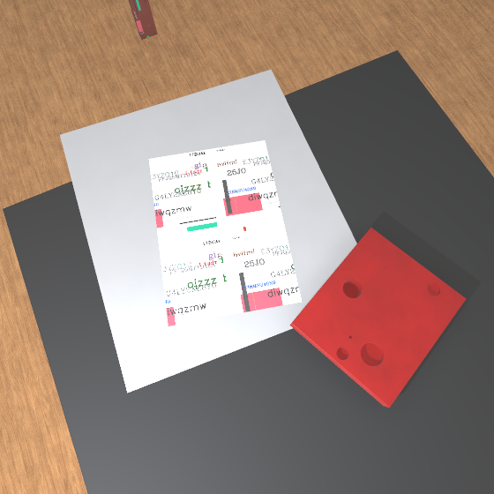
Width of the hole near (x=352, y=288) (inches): 1.1
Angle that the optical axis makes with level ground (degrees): 72
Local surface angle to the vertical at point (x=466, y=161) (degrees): 90
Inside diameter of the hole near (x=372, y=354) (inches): 1.3
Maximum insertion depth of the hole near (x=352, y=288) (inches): 0.8
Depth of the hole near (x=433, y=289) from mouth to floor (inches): 0.2
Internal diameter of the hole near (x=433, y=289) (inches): 0.8
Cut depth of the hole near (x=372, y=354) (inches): 0.4
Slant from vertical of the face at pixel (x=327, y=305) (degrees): 90
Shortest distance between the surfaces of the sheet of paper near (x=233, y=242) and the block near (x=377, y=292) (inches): 0.3
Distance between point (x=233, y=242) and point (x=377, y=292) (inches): 9.3
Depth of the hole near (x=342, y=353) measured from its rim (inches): 0.3
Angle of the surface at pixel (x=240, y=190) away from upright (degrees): 90
